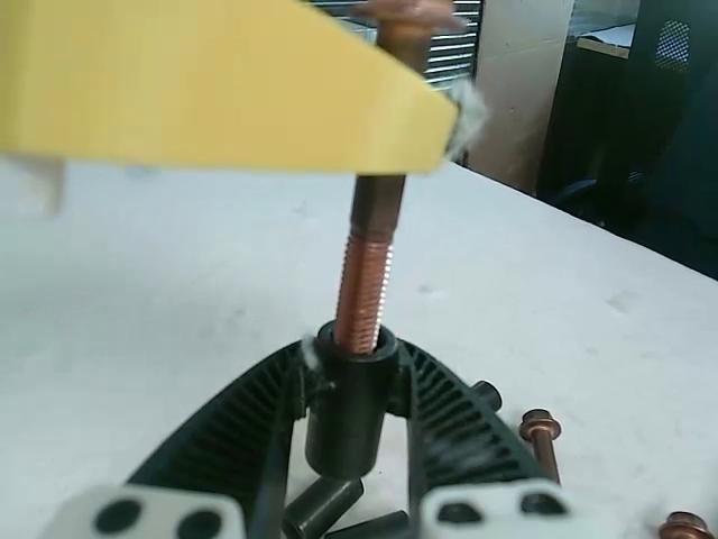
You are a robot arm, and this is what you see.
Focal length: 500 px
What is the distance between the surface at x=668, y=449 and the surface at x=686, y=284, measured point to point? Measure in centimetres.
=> 21.9
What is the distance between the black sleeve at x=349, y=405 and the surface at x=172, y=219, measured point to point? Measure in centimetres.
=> 40.5
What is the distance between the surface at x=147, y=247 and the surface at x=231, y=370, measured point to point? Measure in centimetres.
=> 16.6
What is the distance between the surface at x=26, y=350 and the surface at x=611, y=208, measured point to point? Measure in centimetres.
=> 66.2
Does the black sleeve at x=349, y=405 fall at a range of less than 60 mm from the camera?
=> no
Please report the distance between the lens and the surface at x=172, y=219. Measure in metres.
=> 0.474
